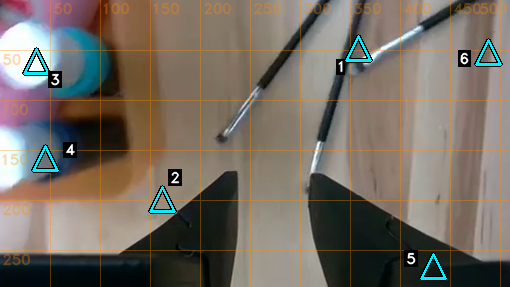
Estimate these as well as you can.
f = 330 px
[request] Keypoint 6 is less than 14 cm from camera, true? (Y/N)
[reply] N
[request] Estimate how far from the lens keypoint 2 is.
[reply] Around 24.1 cm
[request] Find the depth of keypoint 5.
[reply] Around 4.8 cm
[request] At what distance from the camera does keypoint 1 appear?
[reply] Around 21.8 cm
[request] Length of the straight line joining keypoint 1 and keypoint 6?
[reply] Around 8.0 cm
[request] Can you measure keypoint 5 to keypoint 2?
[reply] Around 21.6 cm
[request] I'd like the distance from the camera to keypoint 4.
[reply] Around 15.1 cm
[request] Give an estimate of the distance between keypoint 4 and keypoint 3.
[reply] Around 4.5 cm
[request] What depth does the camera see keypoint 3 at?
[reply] Around 13.3 cm
